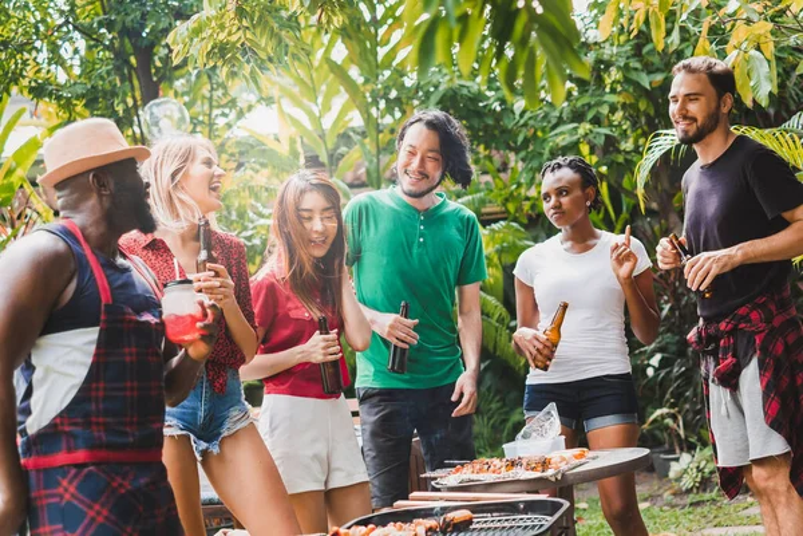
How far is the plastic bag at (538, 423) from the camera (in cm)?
428.1
